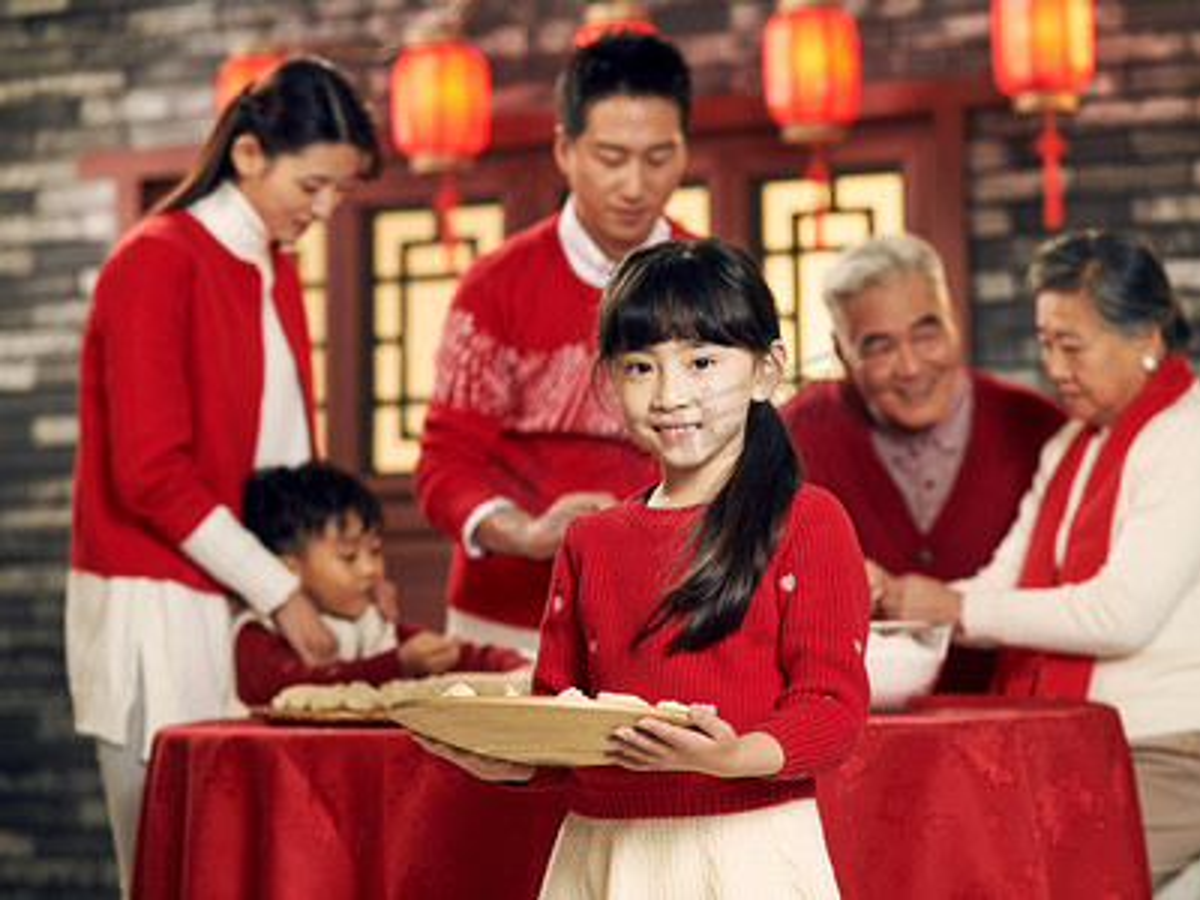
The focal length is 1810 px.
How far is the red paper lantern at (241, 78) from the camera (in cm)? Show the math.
Edge pixels: (214, 113), (287, 53)
Actual span ≈ 29.0 cm
Span in pixels = √((287 − 214)² + (113 − 53)²) = 94 px
Depth = focal length × actual span ÷ span in pixels = 1810 × 29.0 ÷ 94 = 558.4 cm
